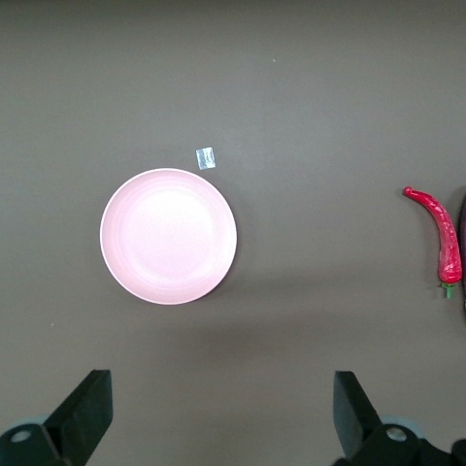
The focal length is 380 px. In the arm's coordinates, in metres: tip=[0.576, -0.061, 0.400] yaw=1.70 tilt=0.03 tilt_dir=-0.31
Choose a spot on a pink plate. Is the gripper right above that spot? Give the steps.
Pink plate: pixel (168, 228)
Where the gripper would land: (244, 248)
Offset right in the image ≈ -0.112 m
Offset up in the image ≈ 0.033 m
Image right, in the arm's axes = (cos(yaw), sin(yaw)) = (cos(1.70), sin(1.70)) = (-0.129, 0.992)
Image up, in the arm's axes = (-sin(yaw), cos(yaw)) = (-0.992, -0.129)
Move = offset right * image right + offset up * image up = -0.112 * (-0.129, 0.992) + 0.033 * (-0.992, -0.129) = (-0.018, -0.115) m
Goal = tip + move = (0.576, -0.061) + (-0.018, -0.115) = (0.558, -0.176) m
Length of the move = sqrt((-0.018)^2 + (-0.115)^2) = 0.116 m
Lined up (within 0.02 m)? 0.116 >= 0.02, so no
